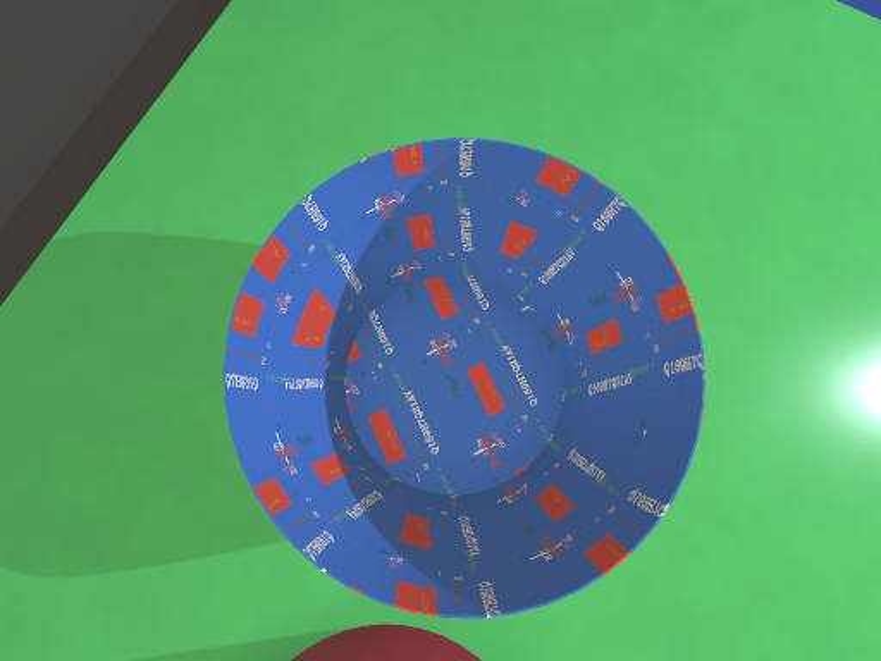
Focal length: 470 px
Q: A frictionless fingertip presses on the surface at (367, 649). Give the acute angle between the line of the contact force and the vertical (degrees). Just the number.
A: 87
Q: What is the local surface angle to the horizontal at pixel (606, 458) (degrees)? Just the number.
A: 81
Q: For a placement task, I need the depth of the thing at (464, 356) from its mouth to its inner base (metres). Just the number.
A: 0.166
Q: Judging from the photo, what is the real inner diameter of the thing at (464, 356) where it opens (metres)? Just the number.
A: 0.236
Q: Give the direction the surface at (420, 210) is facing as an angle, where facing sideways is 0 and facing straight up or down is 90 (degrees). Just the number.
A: 8
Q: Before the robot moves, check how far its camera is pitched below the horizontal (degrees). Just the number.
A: 80
